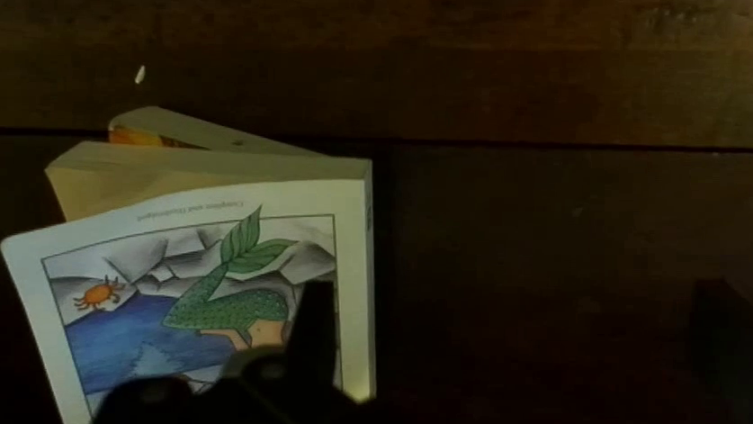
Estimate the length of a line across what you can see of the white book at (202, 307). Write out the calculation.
Physical size: about 12.5 cm
Edge pixels: (34, 336), (370, 279)
Size in the image = sqrt((370 - 34)^2 + (336 - 279)^2) = 341 px
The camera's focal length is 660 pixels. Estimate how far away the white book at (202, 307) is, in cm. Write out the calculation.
Depth = focal length * physical size / size in the image = 660 * 12.5 / 341 = 24.2 cm
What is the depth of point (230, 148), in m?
0.287
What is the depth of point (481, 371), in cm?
33.9
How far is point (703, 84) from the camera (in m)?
0.266
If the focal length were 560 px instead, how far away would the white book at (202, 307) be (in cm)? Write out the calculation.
Depth = focal length * physical size / size in the image = 560 * 12.5 / 341 = 20.5 cm
